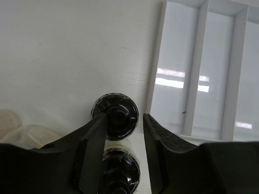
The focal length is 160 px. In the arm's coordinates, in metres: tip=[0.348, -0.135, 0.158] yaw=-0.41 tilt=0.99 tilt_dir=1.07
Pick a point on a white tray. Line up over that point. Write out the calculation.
White tray: at (155, 76)
Spot straight below the gripper: (121, 116)
Gap right in the picture ≈ 0.066 m
Gap up in the picture ≈ 0.068 m
Picture right, in the arm's axes = (cos(yaw), sin(yaw)) = (cos(-0.41), sin(-0.41)) = (0.917, -0.399)
Picture up, in the arm's axes = (-sin(yaw), cos(yaw)) = (0.399, 0.917)
Move = gap right · picture right + gap up · picture up = 0.066 · (0.917, -0.399) + 0.068 · (0.399, 0.917) = (0.088, 0.036) m
New position = tip + move = (0.348, -0.135) + (0.088, 0.036) = (0.436, -0.099) m
Distance to move = √(0.088² + 0.036²) = 0.095 m
Lined up already (within 0.02 m)? 0.095 ≥ 0.02, so no
